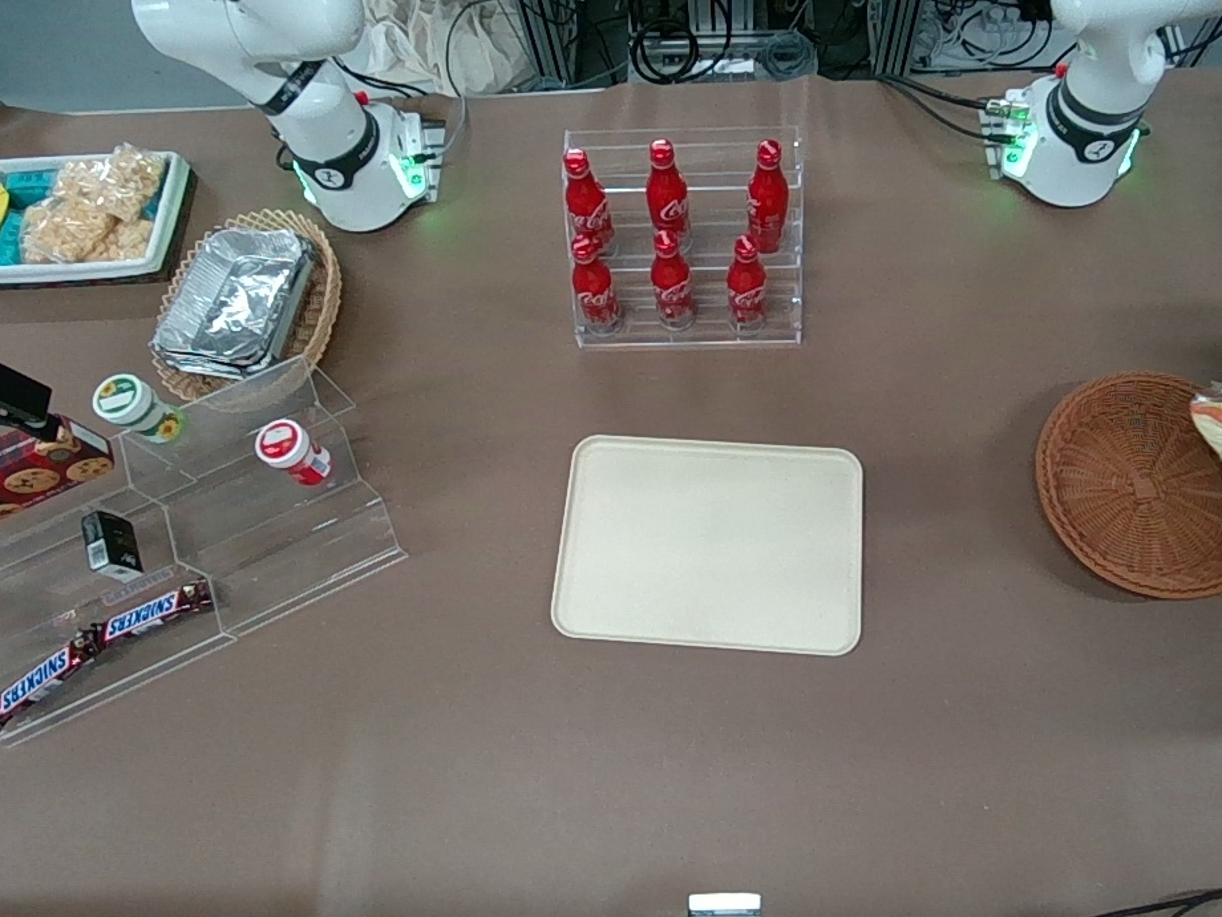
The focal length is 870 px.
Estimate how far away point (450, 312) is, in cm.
123.5
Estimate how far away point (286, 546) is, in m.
1.105
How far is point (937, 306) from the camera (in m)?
1.200
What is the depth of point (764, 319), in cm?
119.5
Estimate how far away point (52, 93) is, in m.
2.456
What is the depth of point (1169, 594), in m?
1.008
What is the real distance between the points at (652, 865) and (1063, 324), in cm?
86.0
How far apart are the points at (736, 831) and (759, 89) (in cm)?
105.1
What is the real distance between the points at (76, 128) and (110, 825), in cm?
107.5
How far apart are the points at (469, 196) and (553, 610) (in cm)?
65.2
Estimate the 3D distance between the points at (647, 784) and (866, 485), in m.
0.447
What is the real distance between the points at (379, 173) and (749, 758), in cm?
93.7
